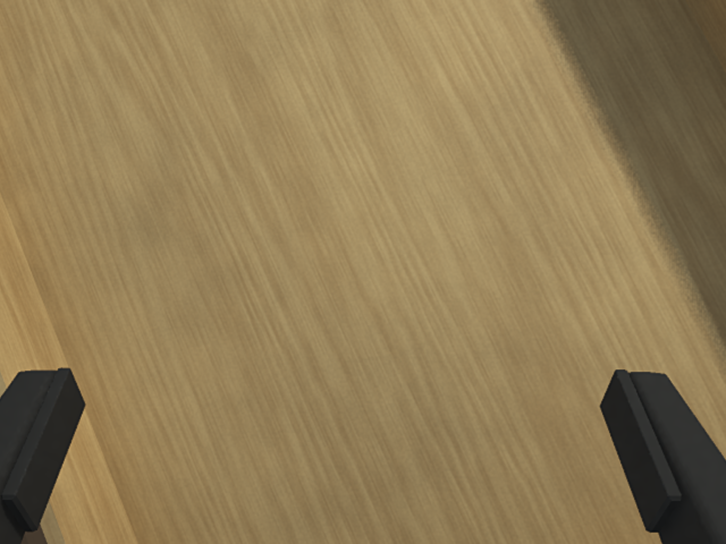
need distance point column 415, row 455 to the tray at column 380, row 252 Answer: 5.2 centimetres
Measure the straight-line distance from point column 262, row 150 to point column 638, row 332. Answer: 10.6 centimetres
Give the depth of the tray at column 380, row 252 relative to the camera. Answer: 16.4 centimetres
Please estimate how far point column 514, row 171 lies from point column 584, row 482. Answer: 7.8 centimetres
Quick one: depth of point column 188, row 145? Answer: 17.2 centimetres
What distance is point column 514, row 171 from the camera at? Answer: 16.1 centimetres
